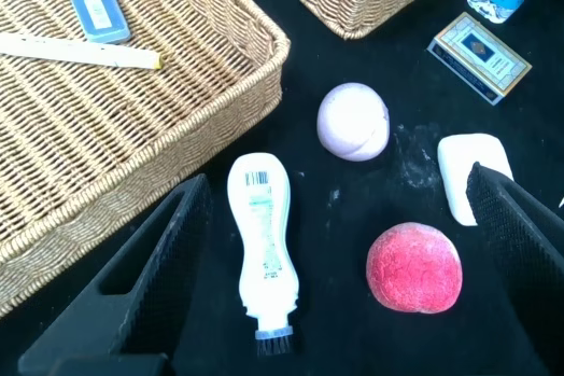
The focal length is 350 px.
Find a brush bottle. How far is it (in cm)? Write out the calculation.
Location: (262, 242)
Edges: (255, 153), (272, 338)
Apparent span = √((272 − 255)² + (338 − 153)²) = 186 px
Real span ≈ 13.6 cm
Distance = focal length × real span ÷ apparent span = 350 × 13.6 ÷ 186 = 25.6 cm
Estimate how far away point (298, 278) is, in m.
0.281
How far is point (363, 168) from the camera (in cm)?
32.4
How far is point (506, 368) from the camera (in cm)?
28.0
